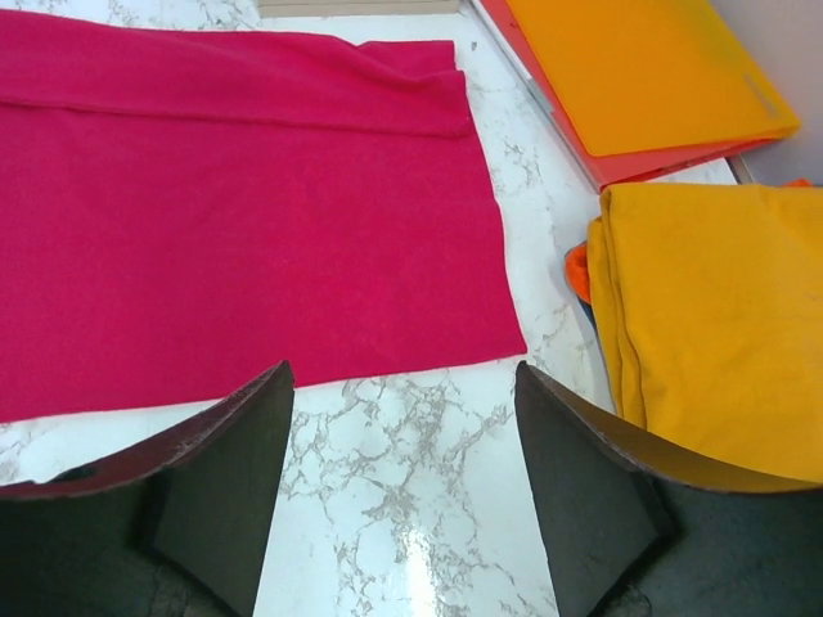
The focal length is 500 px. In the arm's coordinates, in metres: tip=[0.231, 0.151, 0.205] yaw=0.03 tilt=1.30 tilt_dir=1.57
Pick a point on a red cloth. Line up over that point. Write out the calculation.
Red cloth: pixel (229, 205)
Going straight down, the gripper lands at: (375, 468)
Error right in the picture ≈ -0.115 m
Error up in the picture ≈ 0.193 m
Picture right, in the arm's axes = (cos(yaw), sin(yaw)) = (cos(0.03), sin(0.03)) = (1.000, 0.030)
Picture up, in the arm's axes = (-sin(yaw), cos(yaw)) = (-0.030, 1.000)
Move = error right × picture right + error up × picture up = -0.115 × (1.000, 0.030) + 0.193 × (-0.030, 1.000) = (-0.121, 0.190) m
Target = tip + move = (0.231, 0.151) + (-0.121, 0.190) = (0.110, 0.341) m
Length of the move = √((-0.121)² + 0.190²) = 0.225 m
Lined up before the move (within 0.02 m)? 0.225 ≥ 0.02, so no
